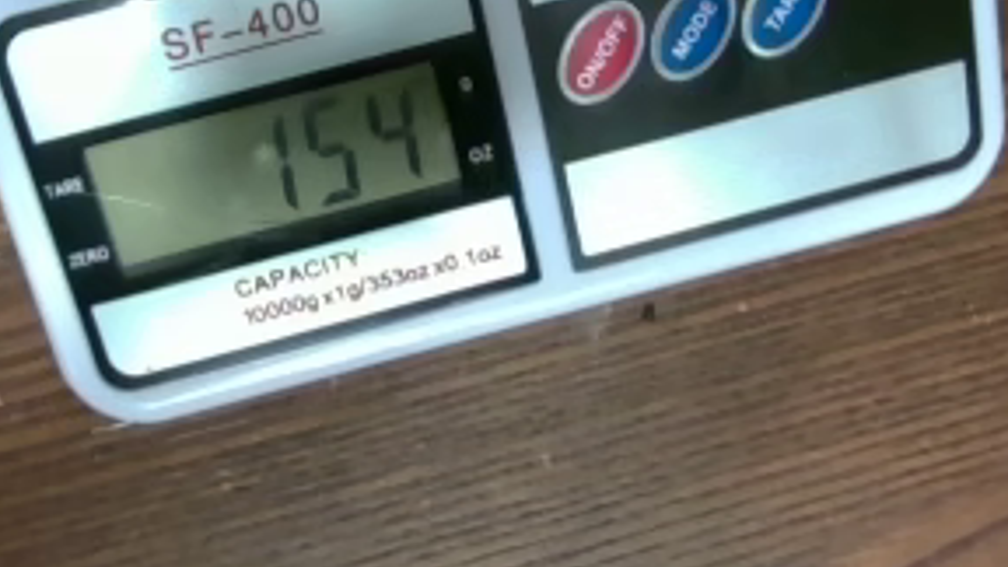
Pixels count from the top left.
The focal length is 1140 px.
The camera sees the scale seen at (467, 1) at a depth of 162 millimeters.
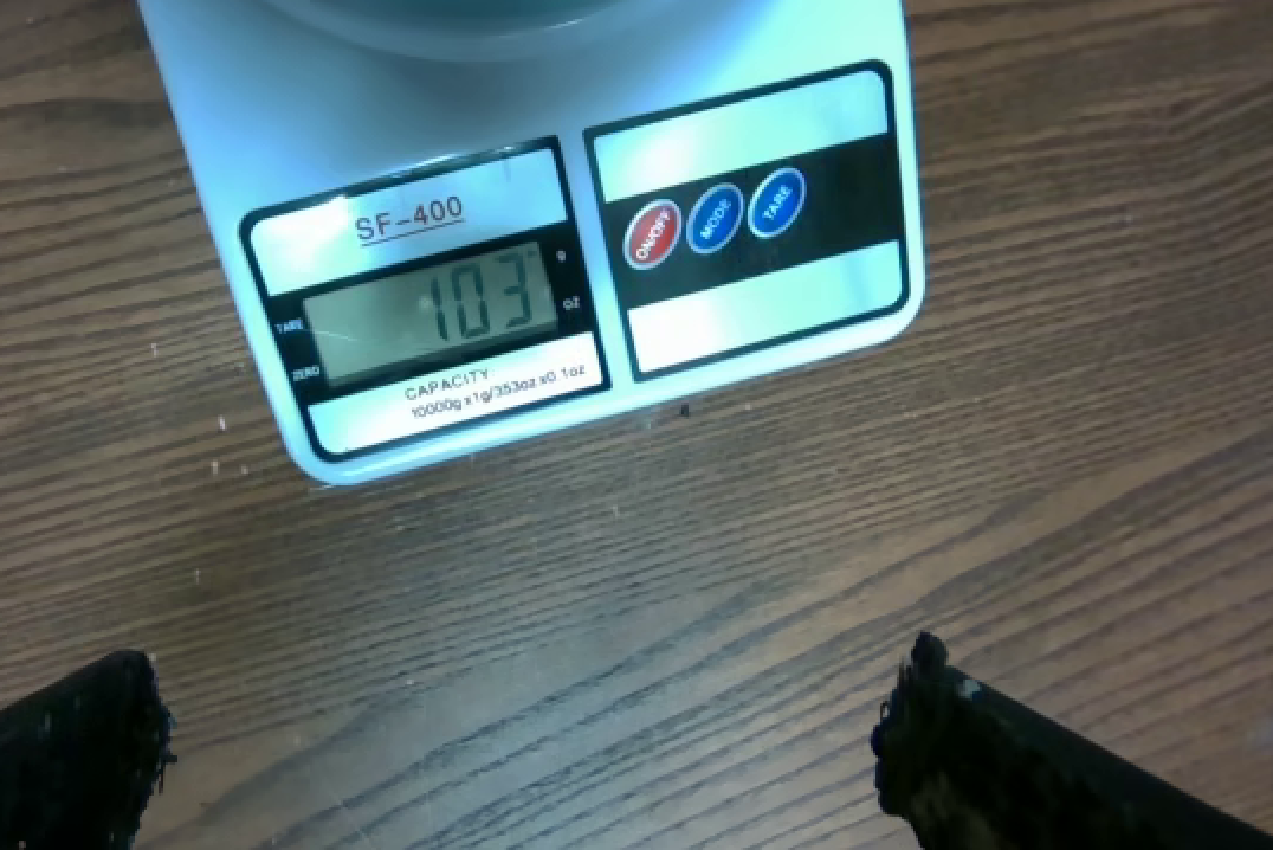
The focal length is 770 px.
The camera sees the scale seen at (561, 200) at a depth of 162 millimeters.
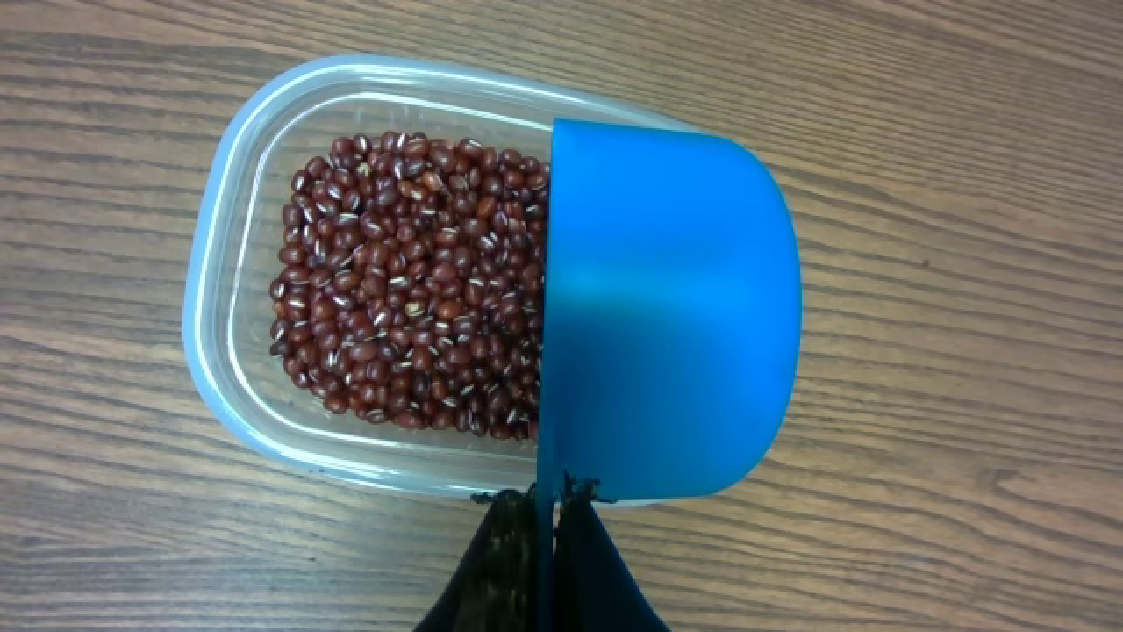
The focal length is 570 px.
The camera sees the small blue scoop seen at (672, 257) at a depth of 98 millimeters.
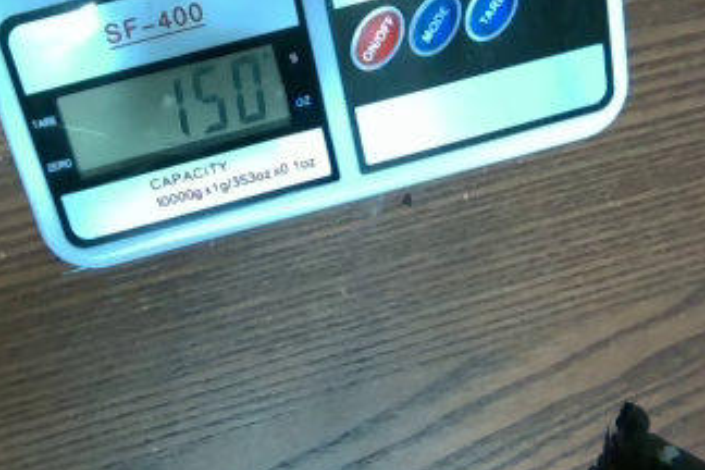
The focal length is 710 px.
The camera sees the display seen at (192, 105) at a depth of 166 millimeters.
